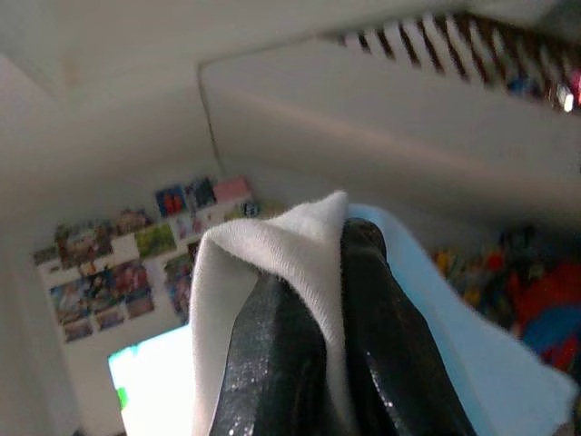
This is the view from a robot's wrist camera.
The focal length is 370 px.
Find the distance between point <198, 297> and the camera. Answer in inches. approx. 3.4 inches
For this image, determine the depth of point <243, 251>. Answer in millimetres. approx. 75 millimetres
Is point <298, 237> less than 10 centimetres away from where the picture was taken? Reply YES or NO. YES
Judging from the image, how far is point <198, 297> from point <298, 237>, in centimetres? approx. 3.2 centimetres
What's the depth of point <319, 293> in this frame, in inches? approx. 2.5 inches
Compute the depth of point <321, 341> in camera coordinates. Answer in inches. approx. 2.4 inches
